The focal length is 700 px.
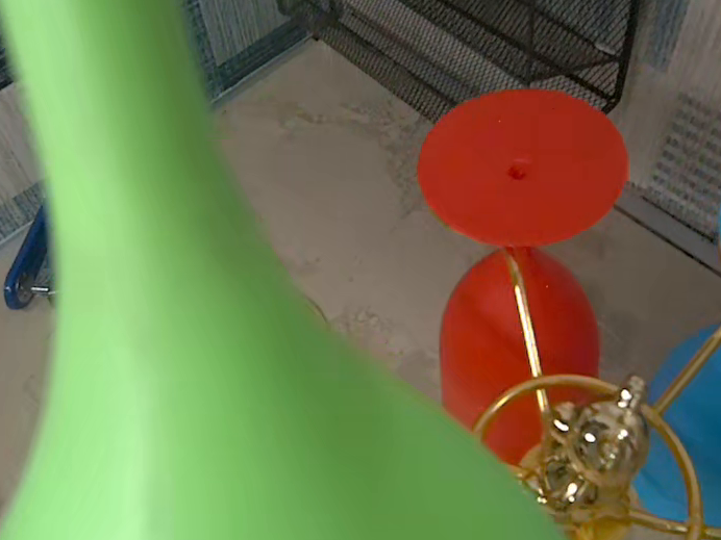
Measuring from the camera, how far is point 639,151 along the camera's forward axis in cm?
64.8

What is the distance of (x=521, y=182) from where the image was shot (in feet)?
0.863

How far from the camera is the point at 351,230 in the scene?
658 mm

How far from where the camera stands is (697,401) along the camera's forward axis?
298mm

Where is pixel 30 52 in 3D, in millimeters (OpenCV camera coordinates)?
(-26, -16, 54)

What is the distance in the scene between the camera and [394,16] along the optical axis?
741 millimetres

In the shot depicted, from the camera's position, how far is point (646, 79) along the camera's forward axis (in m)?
0.602

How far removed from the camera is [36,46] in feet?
0.177

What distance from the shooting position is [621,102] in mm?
636

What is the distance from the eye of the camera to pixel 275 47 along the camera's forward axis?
87.1 centimetres
